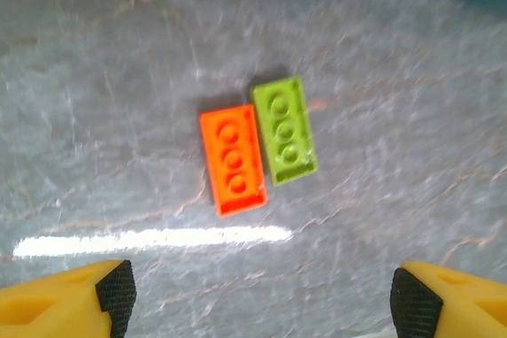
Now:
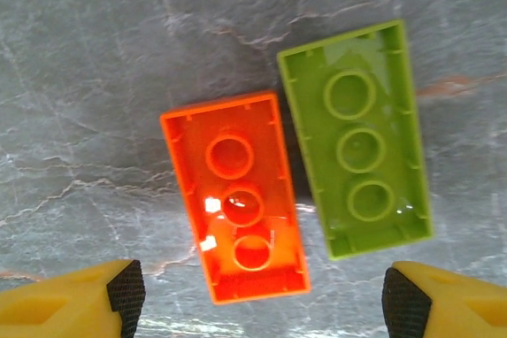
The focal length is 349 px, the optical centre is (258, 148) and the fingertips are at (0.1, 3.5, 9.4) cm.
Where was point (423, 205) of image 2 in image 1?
[311, 155]
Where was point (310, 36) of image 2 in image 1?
[260, 83]
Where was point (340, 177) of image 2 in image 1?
[277, 145]
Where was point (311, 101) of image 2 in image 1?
[264, 110]
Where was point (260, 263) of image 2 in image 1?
[242, 191]
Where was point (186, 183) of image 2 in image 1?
[209, 151]
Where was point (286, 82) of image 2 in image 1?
[255, 102]
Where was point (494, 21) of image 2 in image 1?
[330, 78]
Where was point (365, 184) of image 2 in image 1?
[287, 147]
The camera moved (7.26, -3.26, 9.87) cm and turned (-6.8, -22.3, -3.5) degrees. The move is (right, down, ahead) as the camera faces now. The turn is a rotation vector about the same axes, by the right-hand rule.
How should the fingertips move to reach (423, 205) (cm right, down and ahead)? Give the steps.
Match in image 1: (311, 155)
Lens distortion: small
Without the rotation = (311, 155) rotated by (6.8, 22.3, 3.5) degrees = (469, 119)
Shift in y = 119 - 205 = -86 px
Pixels from centre = 119 - 148 = -29 px
Depth = (focal length · move down - pixels from centre · move ahead) / shift = (349 · (-3.26) - (-29) · 9.87) / (-86) = (-1137.74 - (-286.23)) / (-86) = -851.51 / (-86) = 9.9 cm
Right of the camera = (x - centre x) · depth / focal length = (423 - 258) · 9.9 / 349 = 4.7 cm
Down from the camera = (y - centre y) · depth / focal length = (205 - 148) · 9.9 / 349 = 1.6 cm
From the fingertips = (right, down, depth) - fingertips = (4.7, 1.6, 9.9) - (0.1, 3.5, 9.4) = (4.6, -1.9, 0.5) cm
Between the fingers? maybe
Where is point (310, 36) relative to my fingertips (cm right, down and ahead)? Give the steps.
Match in image 1: (260, 83)
Lens distortion: small
Without the rotation = (260, 83) rotated by (6.8, 22.3, 3.5) degrees = (412, 35)
Shift in x = 412 - 310 = 102 px
Pixels from centre = 412 - 258 = 154 px
Depth = (focal length · move right - pixels from centre · move ahead) / shift = (349 · 7.26 - 154 · 9.87) / 102 = (2533.74 - 1519.98) / 102 = 1013.76 / 102 = 9.9 cm
Right of the camera = (x - centre x) · depth / focal length = (310 - 258) · 9.9 / 349 = 1.5 cm
Down from the camera = (y - centre y) · depth / focal length = (36 - 148) · 9.9 / 349 = -3.2 cm
From the fingertips = (right, down, depth) - fingertips = (1.5, -3.2, 9.9) - (0.1, 3.5, 9.4) = (1.4, -6.7, 0.5) cm
Between the fingers? no
